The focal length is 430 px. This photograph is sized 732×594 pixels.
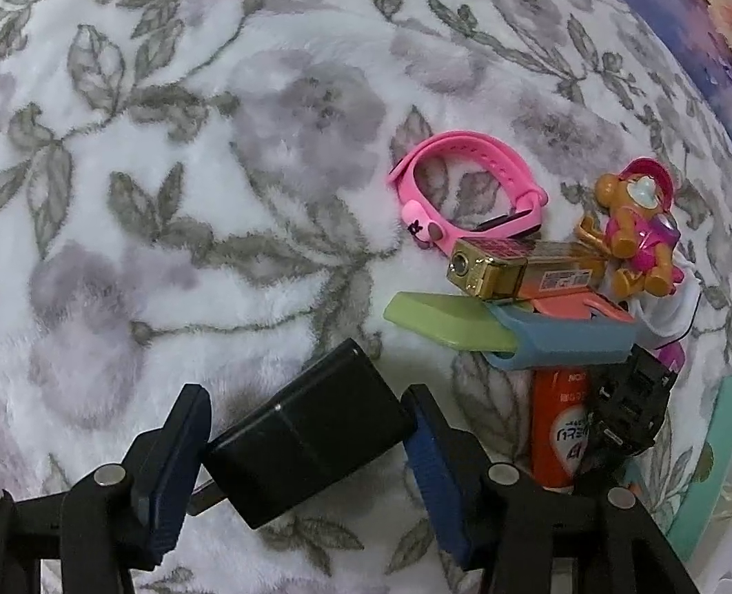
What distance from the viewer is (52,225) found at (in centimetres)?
12.1

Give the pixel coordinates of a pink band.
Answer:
[469,187]

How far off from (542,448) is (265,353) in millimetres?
115

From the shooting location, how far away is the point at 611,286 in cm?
16.5

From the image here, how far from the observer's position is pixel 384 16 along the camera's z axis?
6.96 inches

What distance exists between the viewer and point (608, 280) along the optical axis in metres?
0.18

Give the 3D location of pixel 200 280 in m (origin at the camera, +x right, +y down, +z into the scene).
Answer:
(-0.056, -0.005, 0.135)

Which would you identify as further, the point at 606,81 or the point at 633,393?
the point at 606,81

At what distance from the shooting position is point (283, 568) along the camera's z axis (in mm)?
129

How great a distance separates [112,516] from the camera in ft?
0.20

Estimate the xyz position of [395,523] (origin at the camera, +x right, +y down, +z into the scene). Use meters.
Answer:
(0.014, 0.085, 0.143)

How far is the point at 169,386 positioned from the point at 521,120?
19.2 centimetres

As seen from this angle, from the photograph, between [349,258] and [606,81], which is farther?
[606,81]

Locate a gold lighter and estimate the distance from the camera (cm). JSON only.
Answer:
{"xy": [510, 266], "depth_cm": 13.1}

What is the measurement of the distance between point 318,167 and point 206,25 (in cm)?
8.6

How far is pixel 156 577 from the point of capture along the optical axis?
0.375ft

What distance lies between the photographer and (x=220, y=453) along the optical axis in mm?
101

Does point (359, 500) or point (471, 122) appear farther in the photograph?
point (471, 122)

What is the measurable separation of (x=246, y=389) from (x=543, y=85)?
213mm

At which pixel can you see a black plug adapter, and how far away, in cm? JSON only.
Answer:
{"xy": [307, 443], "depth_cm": 10.1}
